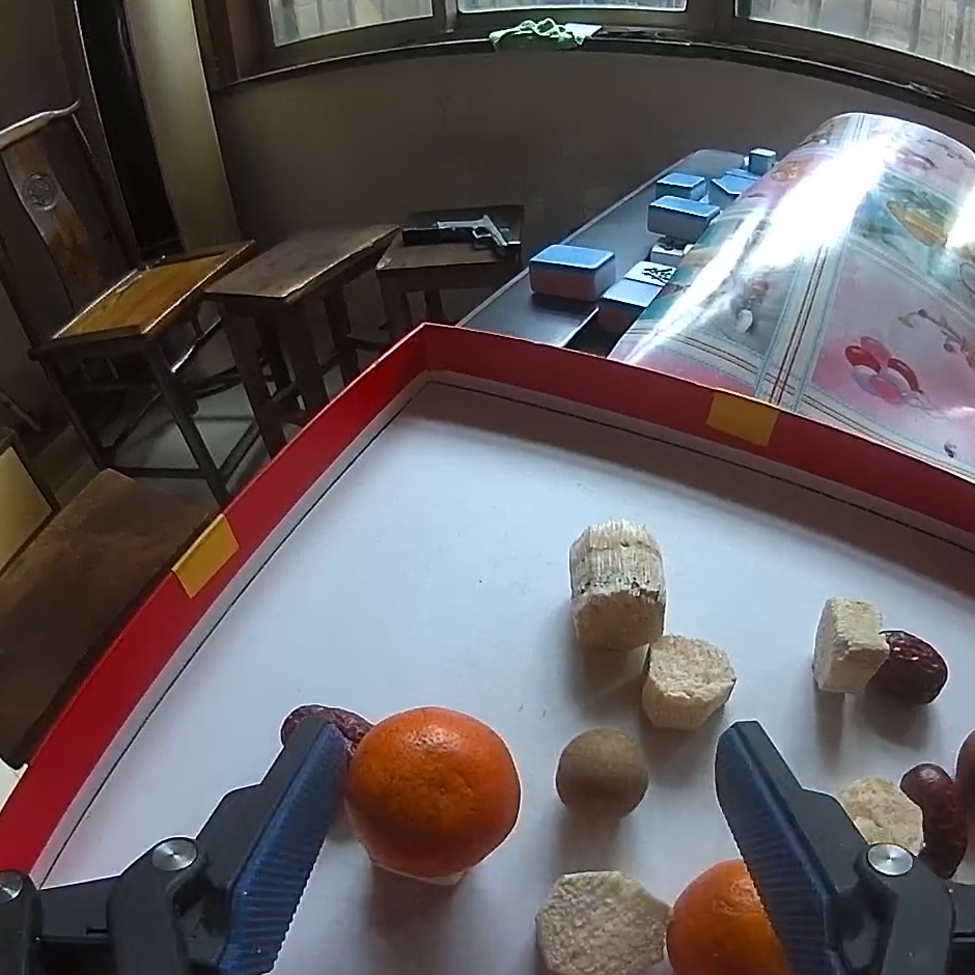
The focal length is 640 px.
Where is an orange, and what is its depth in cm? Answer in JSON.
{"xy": [429, 780], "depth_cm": 10.9}
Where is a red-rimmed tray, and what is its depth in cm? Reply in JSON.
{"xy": [481, 448], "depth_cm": 23.9}
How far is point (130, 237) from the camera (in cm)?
122.0
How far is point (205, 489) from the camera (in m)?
1.32
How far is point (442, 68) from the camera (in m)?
1.11
